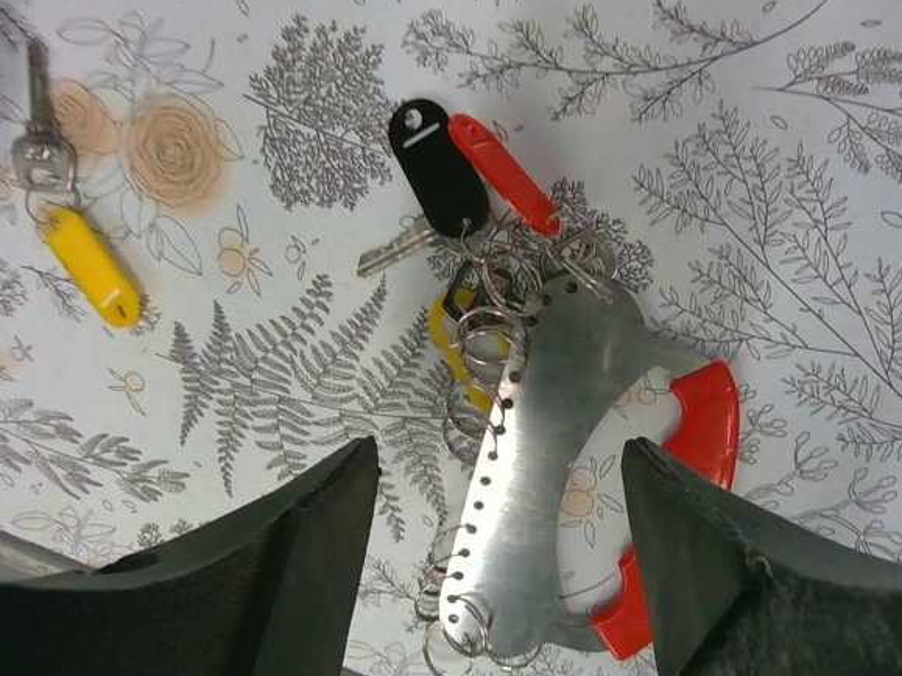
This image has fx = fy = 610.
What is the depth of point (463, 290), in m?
0.215
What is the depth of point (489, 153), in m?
0.197
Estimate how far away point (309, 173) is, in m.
0.214
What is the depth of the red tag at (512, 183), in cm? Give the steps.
Physical size ≈ 5.1 cm
Endpoints: (455, 115), (554, 234)
Apparent size = √((554 − 455)² + (234 − 115)²) = 155 px
Distance from the camera = focal length × physical size / apparent size = 610 × 5.1 / 155 = 20.1 cm
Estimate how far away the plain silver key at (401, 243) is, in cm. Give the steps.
Physical size ≈ 3.0 cm
Endpoints: (358, 265), (432, 228)
Apparent size = √((432 − 358)² + (265 − 228)²) = 83 px
Distance from the camera = focal length × physical size / apparent size = 610 × 3.0 / 83 = 22.0 cm
